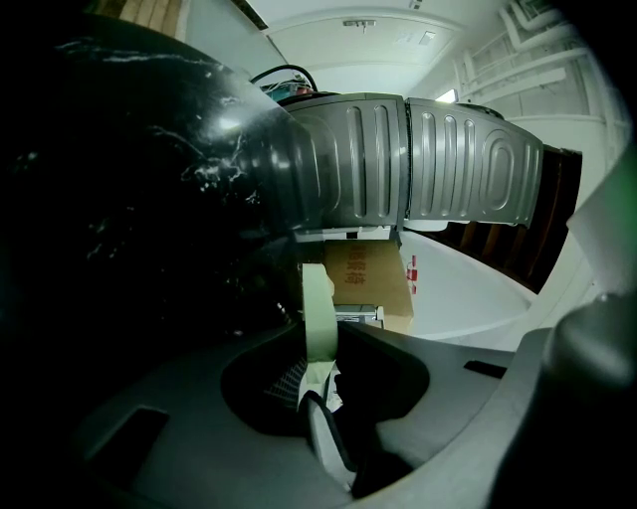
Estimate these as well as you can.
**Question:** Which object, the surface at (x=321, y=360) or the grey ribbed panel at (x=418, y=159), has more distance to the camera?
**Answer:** grey ribbed panel at (x=418, y=159)

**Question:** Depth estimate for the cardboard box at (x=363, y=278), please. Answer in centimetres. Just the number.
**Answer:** 65.3

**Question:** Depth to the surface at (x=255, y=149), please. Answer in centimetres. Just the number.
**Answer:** 10.0

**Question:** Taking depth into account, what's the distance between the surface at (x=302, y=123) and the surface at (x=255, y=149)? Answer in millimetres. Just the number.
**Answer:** 542

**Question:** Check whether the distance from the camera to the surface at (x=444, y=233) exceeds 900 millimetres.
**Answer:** Yes.

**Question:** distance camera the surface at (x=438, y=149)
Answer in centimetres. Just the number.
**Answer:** 41.7

